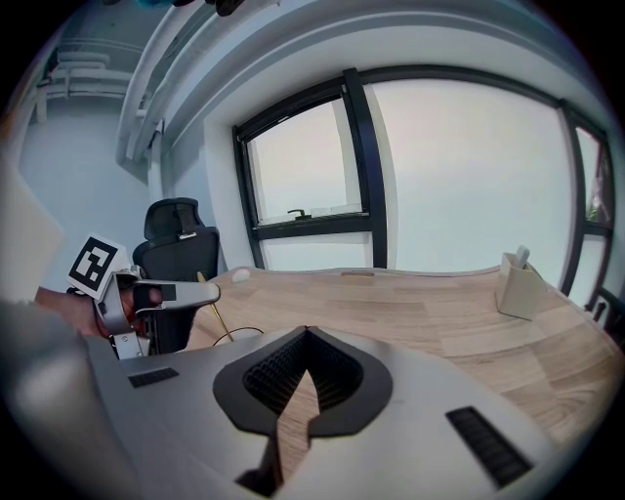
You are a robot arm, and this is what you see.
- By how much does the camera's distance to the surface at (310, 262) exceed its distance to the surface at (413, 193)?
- The extra depth of the surface at (310, 262) over the surface at (413, 193) is 13.4 inches.
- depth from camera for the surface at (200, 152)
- The surface at (200, 152) has a depth from the camera of 27.9 inches.
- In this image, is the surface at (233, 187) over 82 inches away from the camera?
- no
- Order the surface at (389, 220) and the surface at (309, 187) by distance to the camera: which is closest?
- Checking the surface at (389, 220) against the surface at (309, 187), the one with less depth is the surface at (389, 220).
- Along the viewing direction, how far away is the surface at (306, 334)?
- Measured from the camera, the surface at (306, 334) is 3.9 inches away.
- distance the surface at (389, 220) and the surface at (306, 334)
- The distance from the surface at (389, 220) to the surface at (306, 334) is 31.3 inches.
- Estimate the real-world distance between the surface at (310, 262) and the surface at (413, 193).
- The surface at (413, 193) lies at a distance from the surface at (310, 262) of about 28.9 inches.
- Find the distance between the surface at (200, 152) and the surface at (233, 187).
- The surface at (200, 152) and the surface at (233, 187) are 12.7 inches apart.
